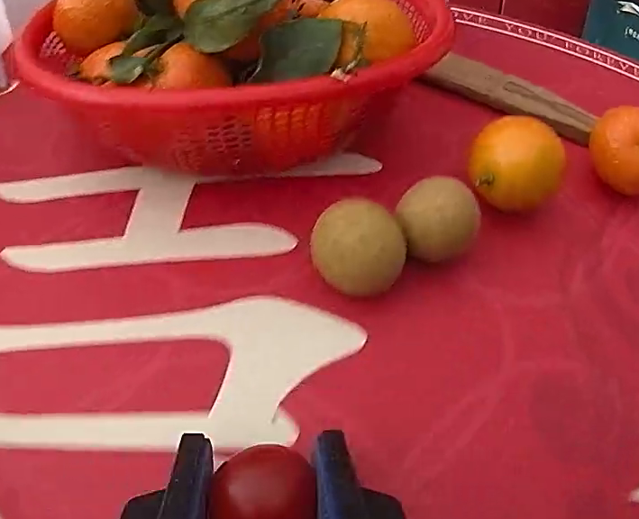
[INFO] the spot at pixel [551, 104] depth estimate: 0.23 meters
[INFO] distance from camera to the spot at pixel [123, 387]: 0.13 meters
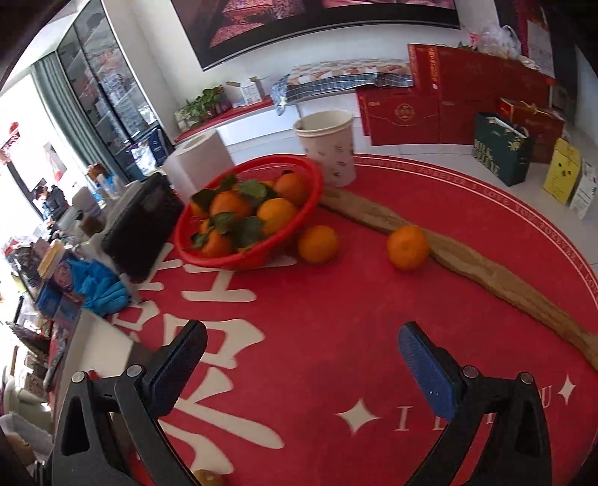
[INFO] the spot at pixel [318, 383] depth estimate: 0.15 meters
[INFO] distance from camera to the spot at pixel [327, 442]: 0.12 meters
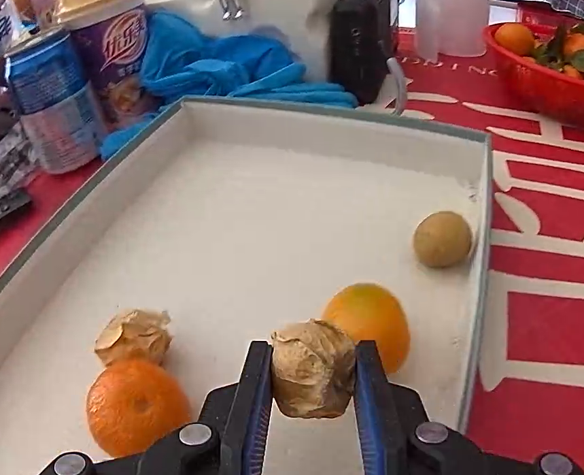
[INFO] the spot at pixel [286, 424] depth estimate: 0.14 meters
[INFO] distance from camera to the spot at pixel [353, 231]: 0.21 meters
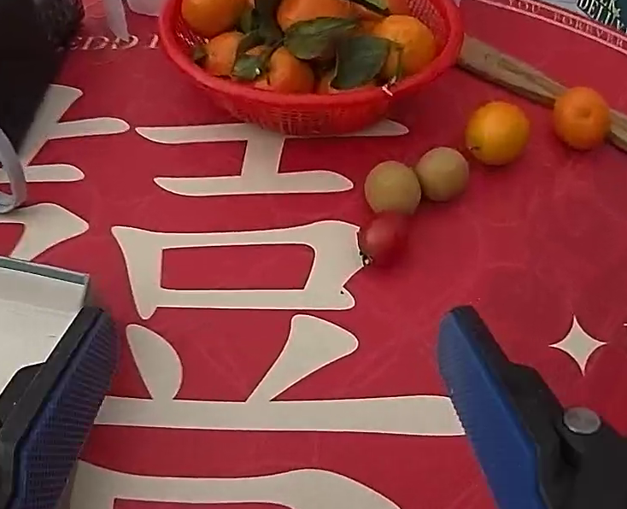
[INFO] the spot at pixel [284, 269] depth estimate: 0.23 meters
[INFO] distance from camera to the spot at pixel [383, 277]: 0.23 meters
